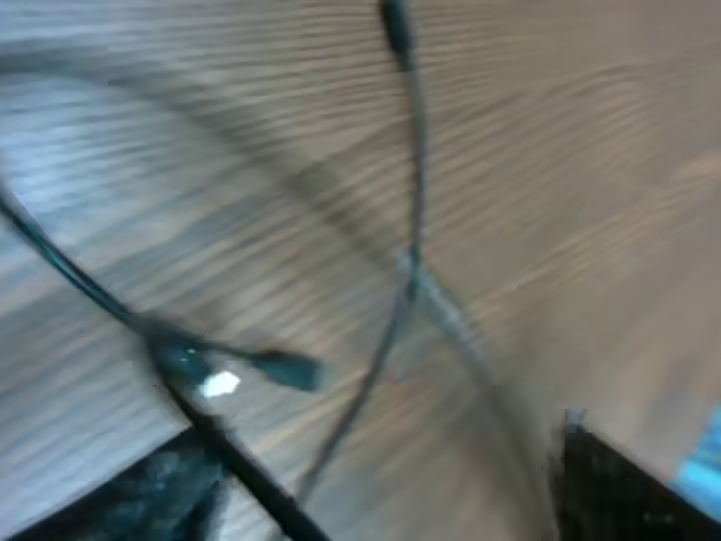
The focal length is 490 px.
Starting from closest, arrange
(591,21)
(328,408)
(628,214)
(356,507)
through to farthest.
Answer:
(328,408), (356,507), (591,21), (628,214)

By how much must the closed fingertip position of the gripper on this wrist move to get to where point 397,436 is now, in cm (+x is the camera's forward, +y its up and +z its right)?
(19.2, -6.4, 1.6)

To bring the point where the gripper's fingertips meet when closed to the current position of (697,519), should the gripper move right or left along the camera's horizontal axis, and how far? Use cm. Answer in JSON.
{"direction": "right", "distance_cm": 3.5}

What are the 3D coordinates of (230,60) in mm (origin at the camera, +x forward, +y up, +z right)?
(199, 84, -52)

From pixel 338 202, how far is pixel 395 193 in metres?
0.04

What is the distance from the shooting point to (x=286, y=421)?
238 mm

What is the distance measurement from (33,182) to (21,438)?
0.09 meters

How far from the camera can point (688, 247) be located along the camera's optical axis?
21.49 inches

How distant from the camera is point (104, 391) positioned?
0.616 ft

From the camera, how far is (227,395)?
0.22 m

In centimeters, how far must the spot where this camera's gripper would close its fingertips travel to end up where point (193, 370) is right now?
13.5

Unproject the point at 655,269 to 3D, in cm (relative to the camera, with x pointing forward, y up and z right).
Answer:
(49.4, 0.1, 31.4)

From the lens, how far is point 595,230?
401 millimetres

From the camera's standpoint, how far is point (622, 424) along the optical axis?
49.6 cm

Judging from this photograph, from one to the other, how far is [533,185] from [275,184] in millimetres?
200

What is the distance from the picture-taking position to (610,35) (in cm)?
37.3

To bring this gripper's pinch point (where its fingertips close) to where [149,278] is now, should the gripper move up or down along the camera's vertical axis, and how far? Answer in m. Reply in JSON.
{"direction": "up", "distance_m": 0.031}

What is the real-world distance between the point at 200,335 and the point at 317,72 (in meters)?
0.13

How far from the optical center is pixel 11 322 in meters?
0.17

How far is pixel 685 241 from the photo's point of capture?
0.54m

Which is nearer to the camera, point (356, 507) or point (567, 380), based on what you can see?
point (356, 507)

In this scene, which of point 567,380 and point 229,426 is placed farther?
point 567,380

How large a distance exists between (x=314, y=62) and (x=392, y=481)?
0.765 ft

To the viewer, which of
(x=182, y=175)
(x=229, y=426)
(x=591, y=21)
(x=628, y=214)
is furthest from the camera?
(x=628, y=214)

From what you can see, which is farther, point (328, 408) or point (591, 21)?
point (591, 21)

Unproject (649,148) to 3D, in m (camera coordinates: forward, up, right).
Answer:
(0.446, 0.118, 0.277)

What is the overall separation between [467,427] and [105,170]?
263 mm
